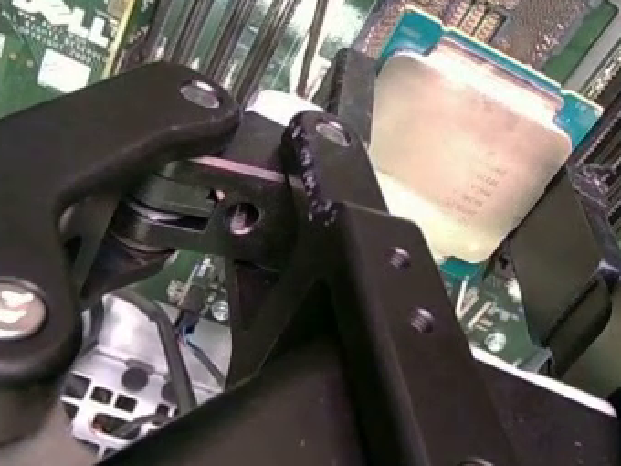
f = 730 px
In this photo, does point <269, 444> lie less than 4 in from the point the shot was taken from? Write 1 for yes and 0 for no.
1
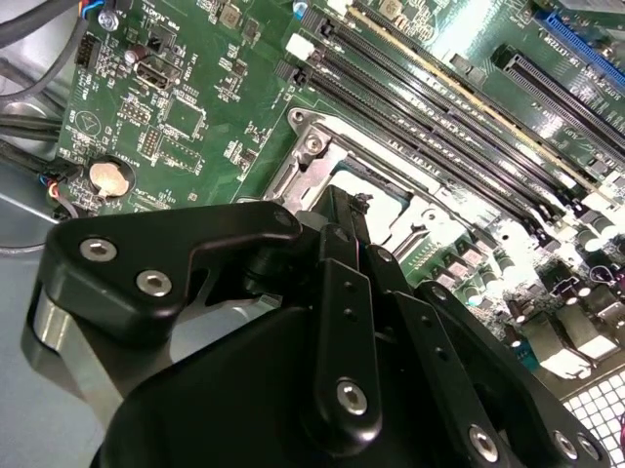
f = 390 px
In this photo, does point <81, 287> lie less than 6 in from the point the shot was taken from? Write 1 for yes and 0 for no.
1
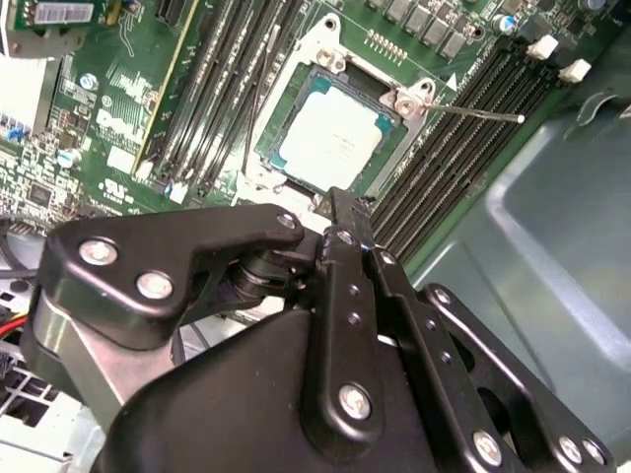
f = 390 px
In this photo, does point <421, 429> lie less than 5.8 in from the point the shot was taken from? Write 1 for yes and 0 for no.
1
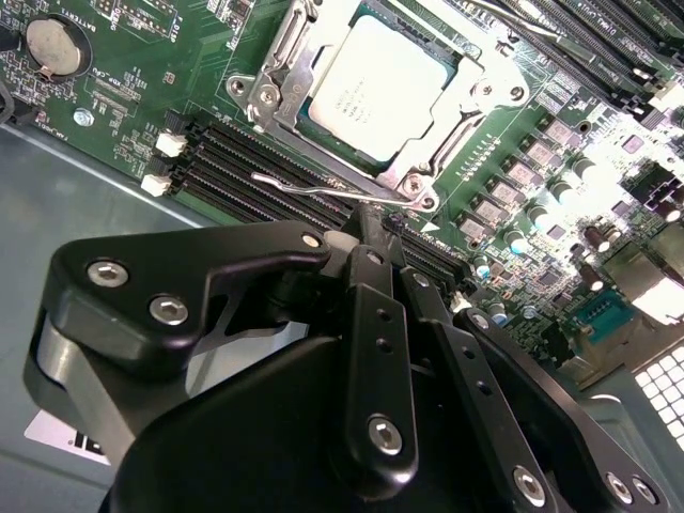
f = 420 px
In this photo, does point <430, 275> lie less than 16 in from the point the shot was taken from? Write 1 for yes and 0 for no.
1
